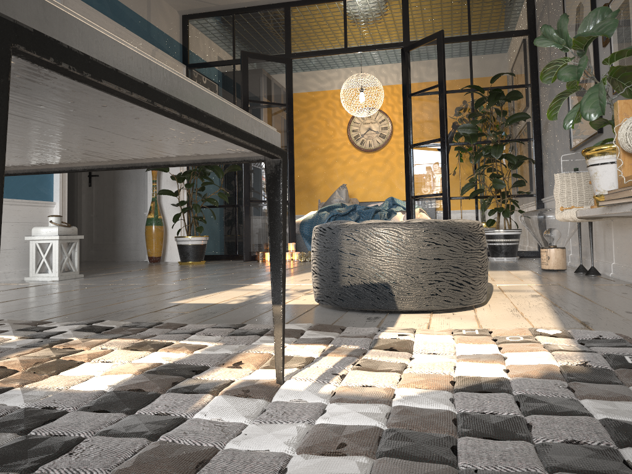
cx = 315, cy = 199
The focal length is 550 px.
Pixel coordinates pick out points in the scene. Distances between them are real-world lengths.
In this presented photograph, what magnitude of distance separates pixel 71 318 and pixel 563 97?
93.5 inches

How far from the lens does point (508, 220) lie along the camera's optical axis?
5678 millimetres

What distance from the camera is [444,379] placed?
104cm

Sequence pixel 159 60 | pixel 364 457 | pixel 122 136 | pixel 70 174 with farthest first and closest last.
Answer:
pixel 70 174 > pixel 159 60 > pixel 122 136 > pixel 364 457

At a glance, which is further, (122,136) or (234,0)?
(234,0)

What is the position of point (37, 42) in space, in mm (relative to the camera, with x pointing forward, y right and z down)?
(420, -214, -120)

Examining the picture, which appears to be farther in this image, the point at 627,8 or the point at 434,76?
the point at 434,76

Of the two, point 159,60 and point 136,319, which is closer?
point 136,319

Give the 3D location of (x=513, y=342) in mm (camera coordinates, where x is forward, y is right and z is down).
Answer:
(1362, 492, 357)

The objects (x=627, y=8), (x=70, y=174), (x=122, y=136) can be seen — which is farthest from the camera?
(x=70, y=174)

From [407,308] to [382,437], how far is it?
122 centimetres

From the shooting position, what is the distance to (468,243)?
6.70ft

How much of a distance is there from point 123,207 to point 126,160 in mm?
6280

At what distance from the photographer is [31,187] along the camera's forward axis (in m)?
4.16

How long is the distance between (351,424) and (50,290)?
2.91 meters

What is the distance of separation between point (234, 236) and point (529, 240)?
325 centimetres

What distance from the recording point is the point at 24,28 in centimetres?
41

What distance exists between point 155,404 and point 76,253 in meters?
3.57

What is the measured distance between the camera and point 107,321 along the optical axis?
5.99 feet

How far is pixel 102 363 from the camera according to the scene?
1.25m

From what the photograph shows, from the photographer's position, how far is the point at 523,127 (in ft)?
18.7

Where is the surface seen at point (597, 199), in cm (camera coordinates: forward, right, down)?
(249, 128, 0)

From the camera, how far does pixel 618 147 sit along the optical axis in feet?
7.45
